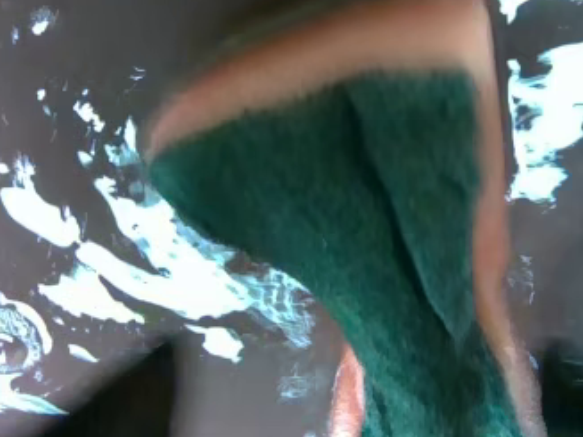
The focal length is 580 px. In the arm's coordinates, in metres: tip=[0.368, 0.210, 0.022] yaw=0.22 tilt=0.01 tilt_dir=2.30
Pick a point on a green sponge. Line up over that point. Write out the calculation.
Green sponge: at (359, 245)
Spot straight below the gripper: (352, 361)
Offset right in the image ≈ 0.001 m
Offset up in the image ≈ 0.022 m
Image right, in the arm's axes = (cos(yaw), sin(yaw)) = (cos(0.22), sin(0.22)) = (0.976, 0.218)
Image up, in the arm's axes = (-sin(yaw), cos(yaw)) = (-0.218, 0.976)
Move = offset right · image right + offset up · image up = 0.001 · (0.976, 0.218) + 0.022 · (-0.218, 0.976) = (-0.004, 0.022) m
Goal = tip + move = (0.368, 0.210) + (-0.004, 0.022) = (0.364, 0.232) m
Distance to move = √((-0.004)² + 0.022²) = 0.022 m
Lined up already (within 0.02 m)? 0.022 ≥ 0.02, so no
